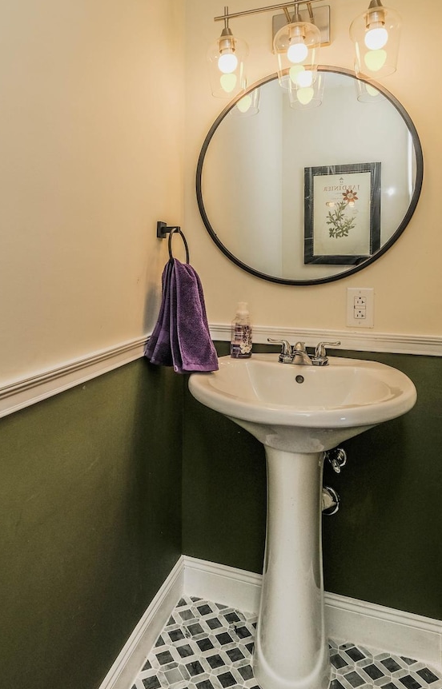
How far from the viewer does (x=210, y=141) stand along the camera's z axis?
1.57 meters

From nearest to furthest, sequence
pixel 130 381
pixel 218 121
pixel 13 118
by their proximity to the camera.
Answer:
1. pixel 13 118
2. pixel 130 381
3. pixel 218 121

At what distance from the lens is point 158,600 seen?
147cm

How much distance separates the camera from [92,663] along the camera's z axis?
1120 mm

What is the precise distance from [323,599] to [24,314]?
108 cm

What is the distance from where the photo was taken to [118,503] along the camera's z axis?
4.04 feet

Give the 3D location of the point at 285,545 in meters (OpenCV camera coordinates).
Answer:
(0.17, 0.54, 1.24)

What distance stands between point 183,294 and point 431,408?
2.62ft

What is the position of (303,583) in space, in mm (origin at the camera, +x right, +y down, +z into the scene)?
(222, 642, 1239)

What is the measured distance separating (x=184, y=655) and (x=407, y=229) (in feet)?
4.68

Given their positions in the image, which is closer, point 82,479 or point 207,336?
point 82,479

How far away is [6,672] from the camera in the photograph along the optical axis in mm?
843

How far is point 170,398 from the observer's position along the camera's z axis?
5.10 feet

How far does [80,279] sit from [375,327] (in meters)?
0.86

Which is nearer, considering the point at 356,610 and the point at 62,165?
the point at 62,165

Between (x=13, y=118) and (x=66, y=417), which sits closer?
(x=13, y=118)

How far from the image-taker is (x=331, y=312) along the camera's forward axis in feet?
4.82

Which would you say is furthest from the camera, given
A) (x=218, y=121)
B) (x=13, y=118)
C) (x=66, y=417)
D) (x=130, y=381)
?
(x=218, y=121)

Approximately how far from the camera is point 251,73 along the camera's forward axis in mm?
1518

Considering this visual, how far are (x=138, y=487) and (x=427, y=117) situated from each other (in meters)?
1.34

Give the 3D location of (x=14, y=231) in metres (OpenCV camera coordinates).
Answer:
(-0.36, -0.20, 0.84)

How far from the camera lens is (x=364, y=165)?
4.59ft

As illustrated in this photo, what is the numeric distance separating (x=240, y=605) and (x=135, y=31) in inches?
69.7
